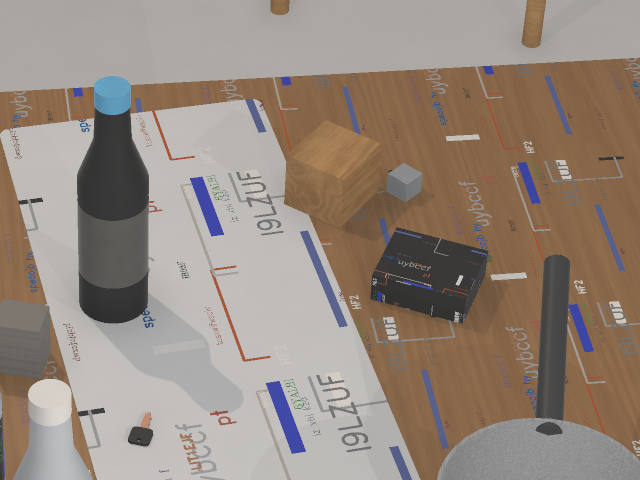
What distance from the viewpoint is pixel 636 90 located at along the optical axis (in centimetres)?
237.9

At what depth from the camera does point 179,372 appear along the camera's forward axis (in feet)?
6.673

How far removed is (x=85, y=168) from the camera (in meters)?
1.992

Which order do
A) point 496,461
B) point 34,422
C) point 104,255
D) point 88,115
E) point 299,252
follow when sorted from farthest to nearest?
point 88,115 → point 299,252 → point 104,255 → point 496,461 → point 34,422

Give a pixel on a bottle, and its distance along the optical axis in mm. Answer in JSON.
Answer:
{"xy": [113, 212], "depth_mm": 1997}

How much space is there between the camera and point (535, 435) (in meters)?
1.884

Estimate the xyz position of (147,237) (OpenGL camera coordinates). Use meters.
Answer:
(-0.147, 0.002, -2.046)

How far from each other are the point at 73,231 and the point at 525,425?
0.505 m

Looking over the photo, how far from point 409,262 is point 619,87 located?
0.385m

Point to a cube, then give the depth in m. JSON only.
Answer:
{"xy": [404, 182], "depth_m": 2.212}

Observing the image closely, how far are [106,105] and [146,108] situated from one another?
0.371 meters

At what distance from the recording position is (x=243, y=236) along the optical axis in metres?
2.175

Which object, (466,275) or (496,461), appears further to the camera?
(466,275)

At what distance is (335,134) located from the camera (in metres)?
2.205

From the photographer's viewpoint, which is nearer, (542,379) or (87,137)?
(542,379)

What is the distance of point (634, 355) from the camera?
2.080 metres

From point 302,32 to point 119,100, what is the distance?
1650 mm

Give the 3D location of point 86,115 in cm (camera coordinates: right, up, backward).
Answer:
(-22.3, 11.9, -230.3)

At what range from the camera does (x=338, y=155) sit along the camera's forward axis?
218.1 centimetres
